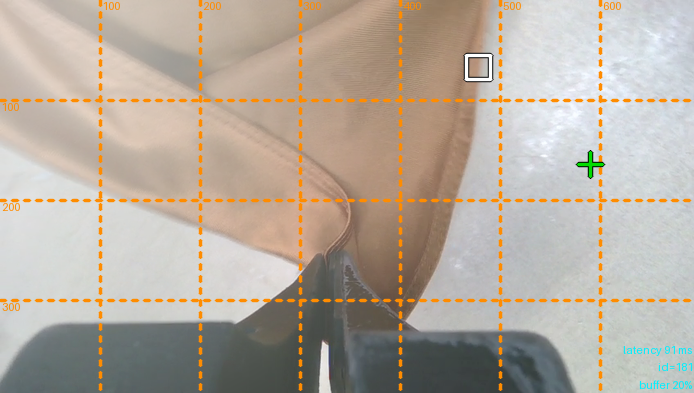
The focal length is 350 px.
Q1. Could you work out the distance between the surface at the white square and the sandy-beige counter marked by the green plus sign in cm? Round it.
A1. about 6 centimeters

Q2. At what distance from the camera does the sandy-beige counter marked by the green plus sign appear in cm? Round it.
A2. about 13 centimeters

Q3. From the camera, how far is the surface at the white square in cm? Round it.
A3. about 13 centimeters

